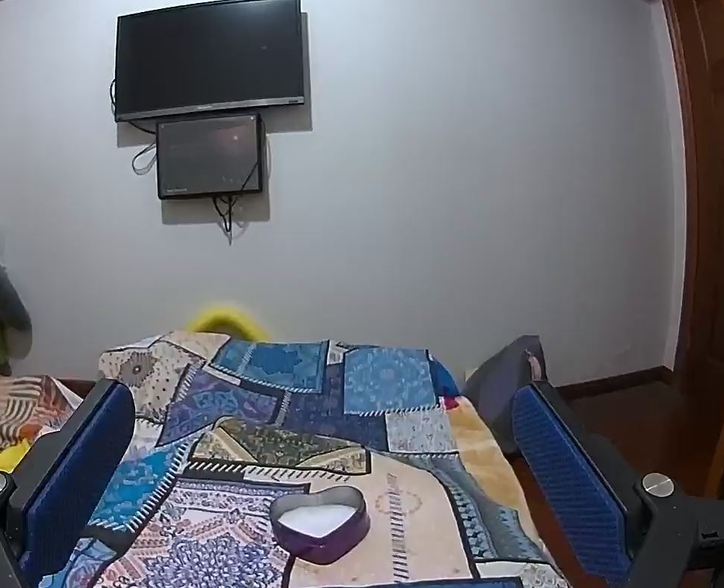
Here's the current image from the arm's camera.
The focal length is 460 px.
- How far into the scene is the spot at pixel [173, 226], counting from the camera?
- 1.628 m
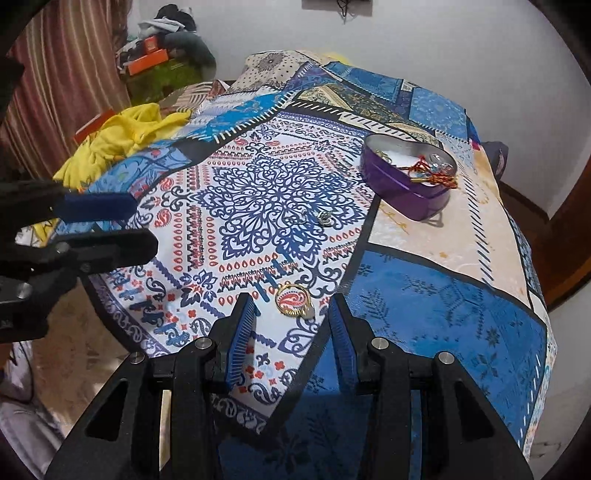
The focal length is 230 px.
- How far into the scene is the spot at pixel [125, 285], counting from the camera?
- 0.111 m
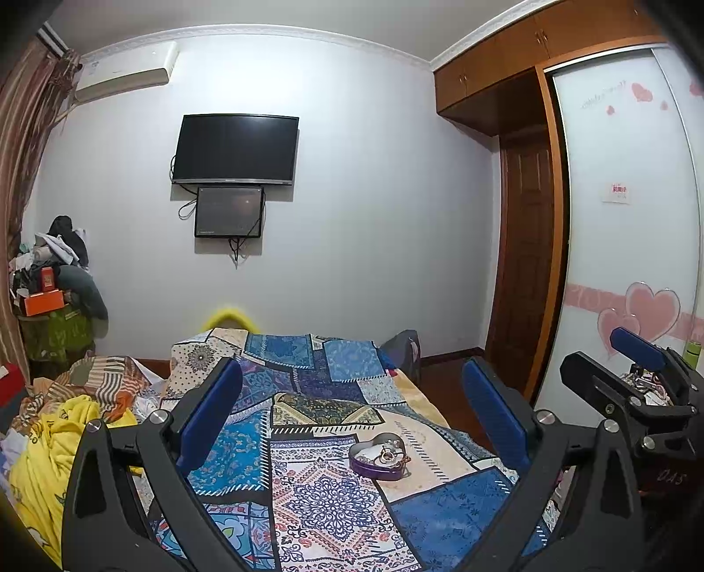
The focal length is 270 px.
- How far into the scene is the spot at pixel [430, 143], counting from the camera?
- 1.773 m
